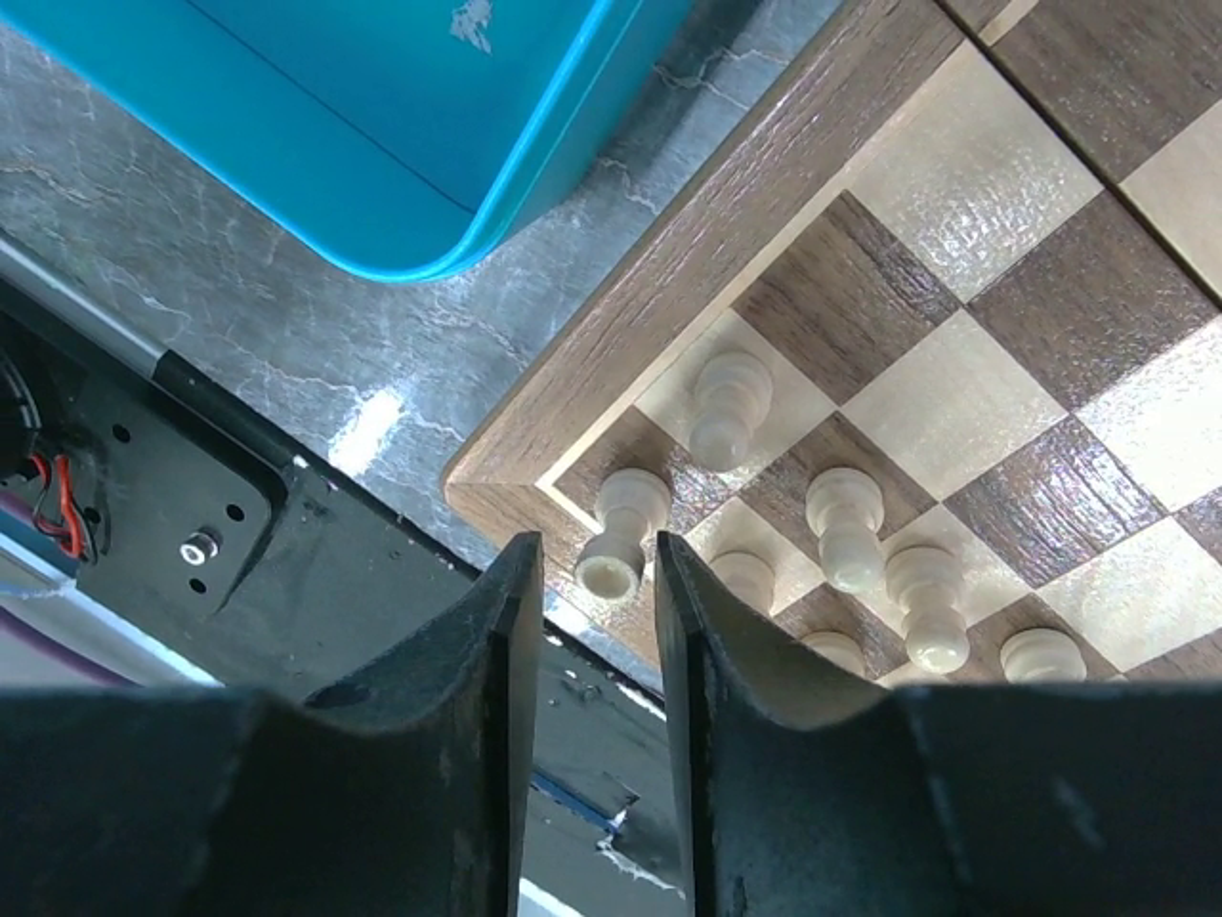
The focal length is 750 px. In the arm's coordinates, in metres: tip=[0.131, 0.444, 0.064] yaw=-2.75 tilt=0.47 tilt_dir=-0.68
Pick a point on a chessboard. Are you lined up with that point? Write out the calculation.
Chessboard: pixel (951, 230)
Going straight down, the gripper lands at: (596, 551)
Gap right in the image ~ 0.059 m
Gap up in the image ~ 0.061 m
Image right, in the arm's axes = (cos(yaw), sin(yaw)) = (cos(-2.75), sin(-2.75)) = (-0.924, -0.382)
Image up, in the arm's axes = (-sin(yaw), cos(yaw)) = (0.382, -0.924)
Move = gap right * image right + gap up * image up = 0.059 * (-0.924, -0.382) + 0.061 * (0.382, -0.924) = (-0.031, -0.079) m
New position = tip + move = (0.131, 0.444) + (-0.031, -0.079) = (0.100, 0.365) m
Length of the move = sqrt((-0.031)**2 + (-0.079)**2) = 0.085 m
Lined up (within 0.02 m)? 0.085 >= 0.02, so no
